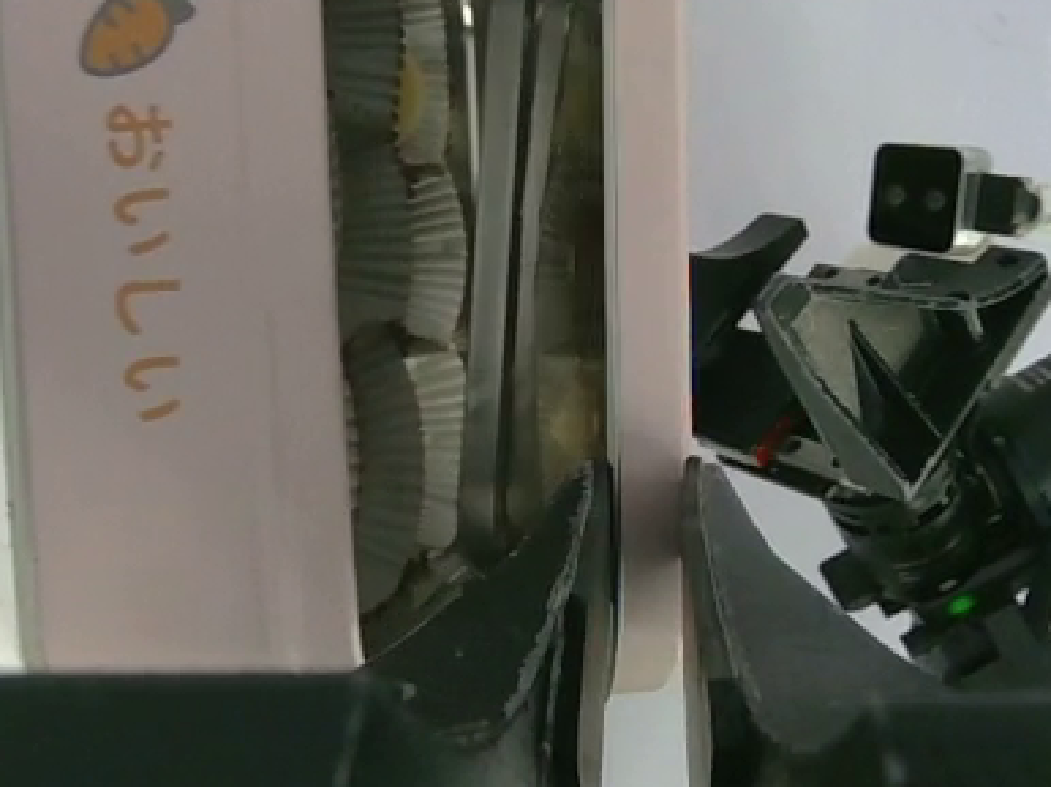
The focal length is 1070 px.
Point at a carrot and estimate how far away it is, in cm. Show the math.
Pixel: (132, 31)
Opposite edges: (107, 2), (164, 49)
Apparent size = sqrt((164 - 107)^2 + (49 - 2)^2) = 74 px
True size ≈ 1.3 cm
Distance from the camera = focal length * true size / apparent size = 1070 * 1.3 / 74 = 18.8 cm
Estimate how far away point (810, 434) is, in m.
0.361
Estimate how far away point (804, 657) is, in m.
0.080
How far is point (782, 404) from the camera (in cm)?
37.0
